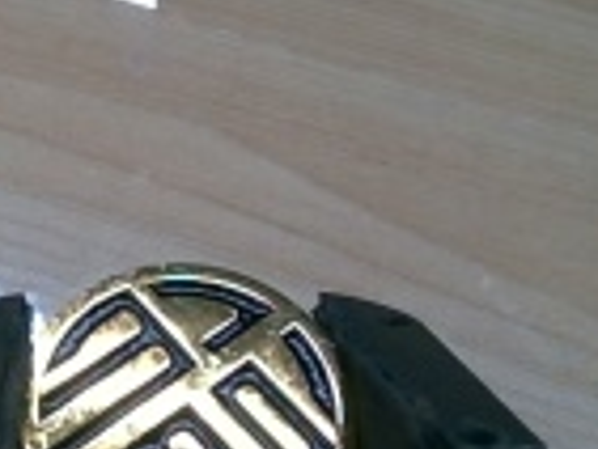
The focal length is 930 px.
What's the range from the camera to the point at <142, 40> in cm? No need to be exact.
I'd say 16 cm.
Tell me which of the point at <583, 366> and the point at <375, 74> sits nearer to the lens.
Should be the point at <583, 366>.
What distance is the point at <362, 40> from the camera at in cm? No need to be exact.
It's about 16 cm away.
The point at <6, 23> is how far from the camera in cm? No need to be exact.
Roughly 15 cm.
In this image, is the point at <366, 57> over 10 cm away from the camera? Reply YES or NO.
YES
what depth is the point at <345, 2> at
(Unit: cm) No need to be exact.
Looks like 17 cm.
